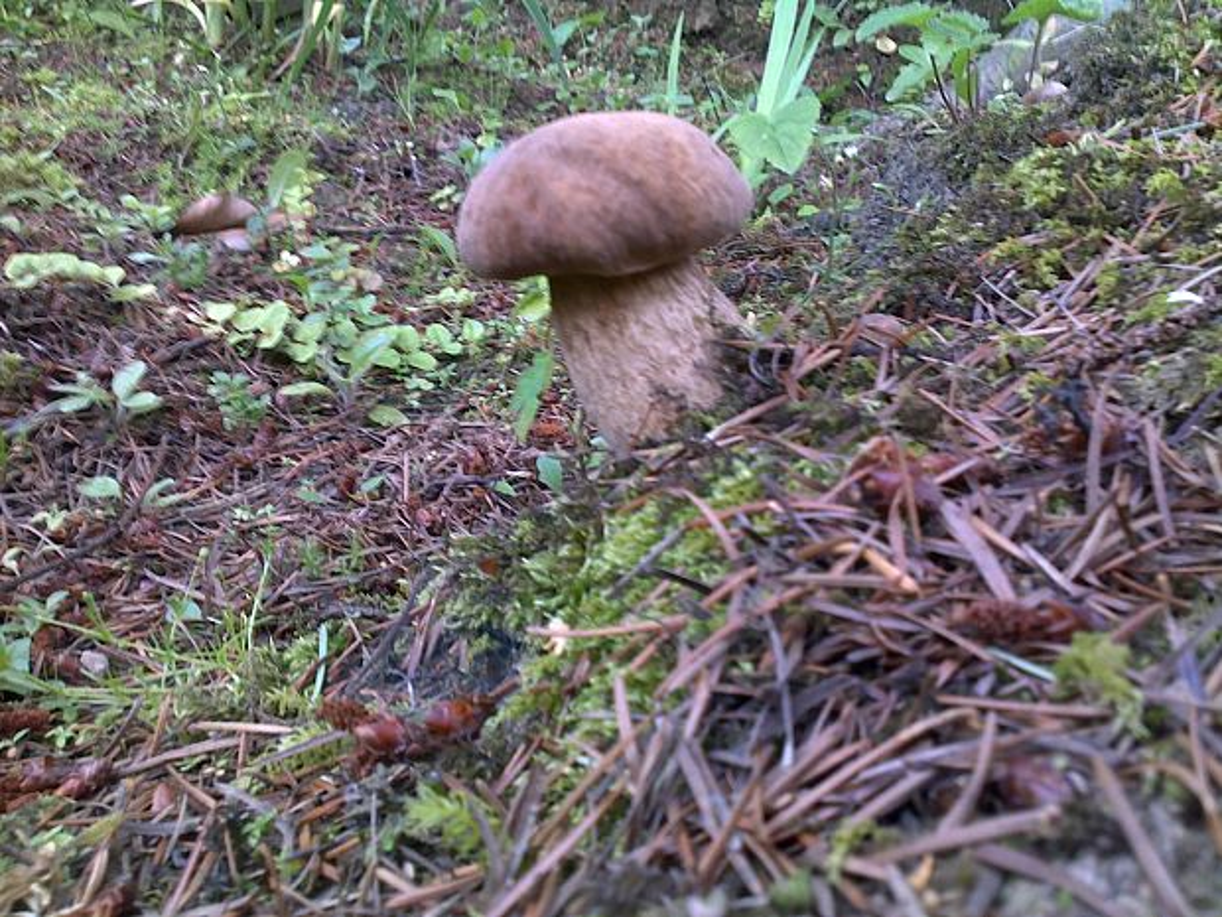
I'm curious how wide the mushroom at [615, 255] is. Tell me briefly.
Looks like 8.4 centimeters.
Would you mind estimating how wide the mushroom stem at [641, 348] is? Tell me briefly.
roughly 4.7 centimeters
The brown mushroom cap at [600, 200] — how long is it? Answer in a sentence.
It's 7.3 centimeters long.
